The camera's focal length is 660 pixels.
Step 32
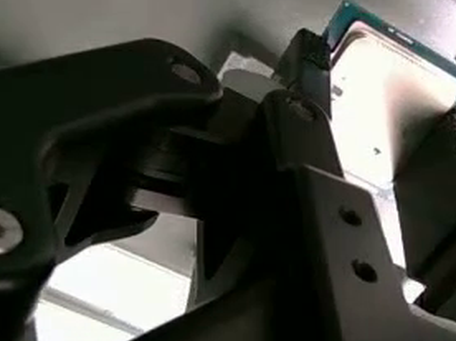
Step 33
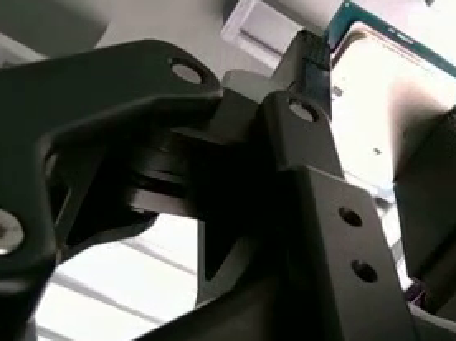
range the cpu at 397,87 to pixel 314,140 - 5.2 cm.
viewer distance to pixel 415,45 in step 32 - 14.6 cm.
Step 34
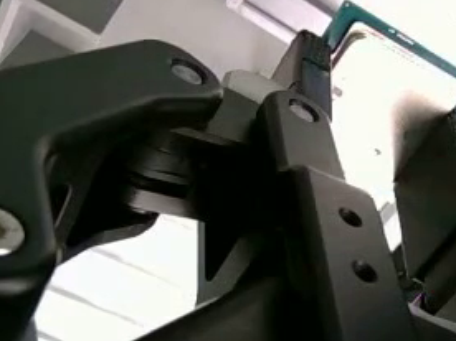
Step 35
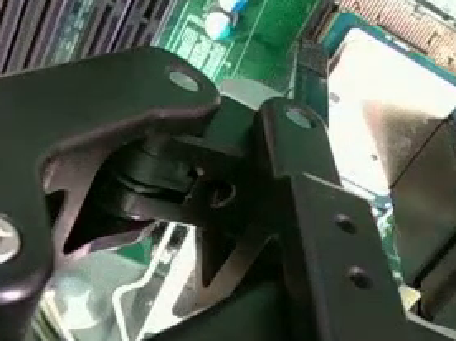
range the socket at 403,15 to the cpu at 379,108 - 2.2 cm.
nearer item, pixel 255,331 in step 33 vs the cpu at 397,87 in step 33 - Pixel 255,331 in step 33.
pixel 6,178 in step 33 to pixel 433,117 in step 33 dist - 10.9 cm.
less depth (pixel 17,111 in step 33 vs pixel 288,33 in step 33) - Pixel 17,111 in step 33.
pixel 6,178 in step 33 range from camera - 7.7 cm.
